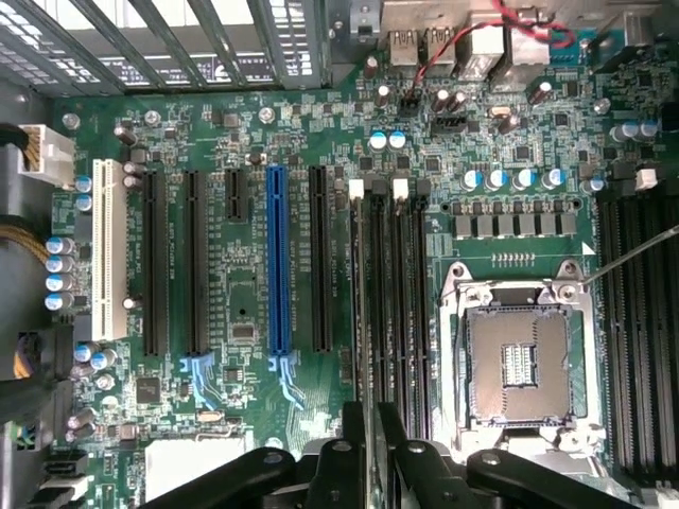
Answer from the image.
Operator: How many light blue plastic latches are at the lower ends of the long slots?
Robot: Two
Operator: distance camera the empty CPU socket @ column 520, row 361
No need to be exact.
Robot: 204 millimeters.
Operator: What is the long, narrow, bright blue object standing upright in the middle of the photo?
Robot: An expansion card slot
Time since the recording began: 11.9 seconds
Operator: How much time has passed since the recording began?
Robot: 11.9 seconds have passed since the recording began.
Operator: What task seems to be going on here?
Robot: Working on the inside of a computer
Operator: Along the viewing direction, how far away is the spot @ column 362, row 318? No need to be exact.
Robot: 202 millimeters.
